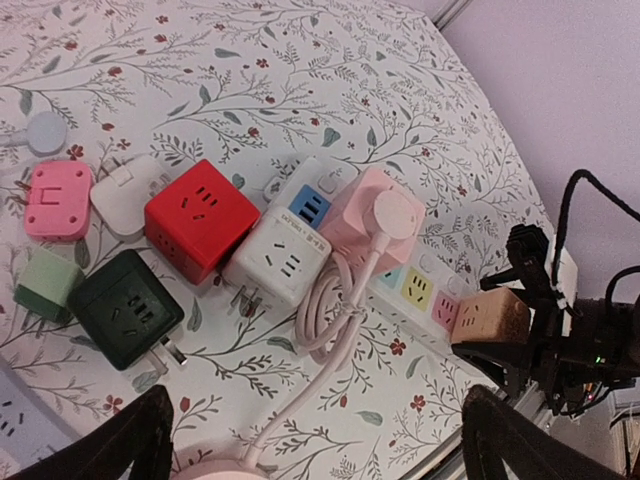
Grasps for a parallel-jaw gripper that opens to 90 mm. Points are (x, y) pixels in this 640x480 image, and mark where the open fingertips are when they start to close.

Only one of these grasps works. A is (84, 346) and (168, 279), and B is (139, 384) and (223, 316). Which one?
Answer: A

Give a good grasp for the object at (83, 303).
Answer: [[94, 268], [166, 361]]

